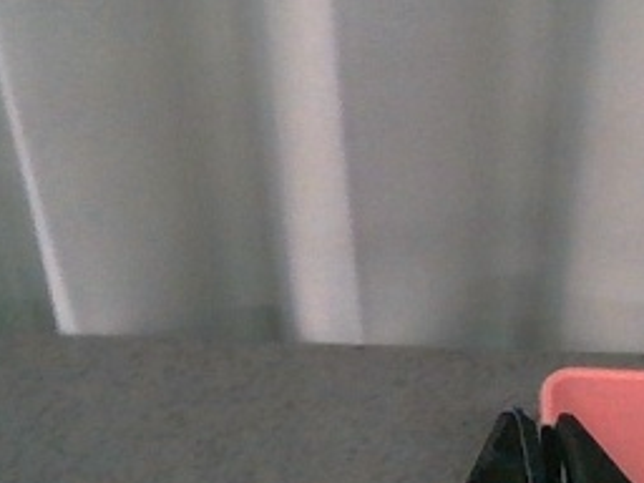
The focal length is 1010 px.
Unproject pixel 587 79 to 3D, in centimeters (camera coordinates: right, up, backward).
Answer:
(12.9, 7.9, -47.5)

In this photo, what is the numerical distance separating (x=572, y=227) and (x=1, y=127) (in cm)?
30.1

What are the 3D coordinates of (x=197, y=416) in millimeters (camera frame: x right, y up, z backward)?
(-64, -91, -535)

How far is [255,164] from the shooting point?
0.555 meters

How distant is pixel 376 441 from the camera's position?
1.675 feet

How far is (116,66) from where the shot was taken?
1.697 feet

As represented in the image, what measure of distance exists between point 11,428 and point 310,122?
0.221 meters

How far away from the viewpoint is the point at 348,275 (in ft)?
1.807

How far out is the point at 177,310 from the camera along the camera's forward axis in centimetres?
61.6

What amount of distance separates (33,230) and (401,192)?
0.205 metres

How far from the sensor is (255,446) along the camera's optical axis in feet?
1.682

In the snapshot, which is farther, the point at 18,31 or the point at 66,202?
the point at 66,202

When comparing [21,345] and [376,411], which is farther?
[21,345]

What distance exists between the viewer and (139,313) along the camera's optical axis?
23.90 inches

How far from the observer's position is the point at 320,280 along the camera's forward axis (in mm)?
559

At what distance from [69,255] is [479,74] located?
24.6 cm

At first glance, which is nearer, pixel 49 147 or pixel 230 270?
pixel 49 147

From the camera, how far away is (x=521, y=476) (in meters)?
0.085

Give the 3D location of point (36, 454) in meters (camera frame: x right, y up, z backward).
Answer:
(-0.141, -0.106, -0.518)

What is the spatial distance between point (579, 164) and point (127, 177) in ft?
0.792

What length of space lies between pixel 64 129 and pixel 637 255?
30.6 centimetres
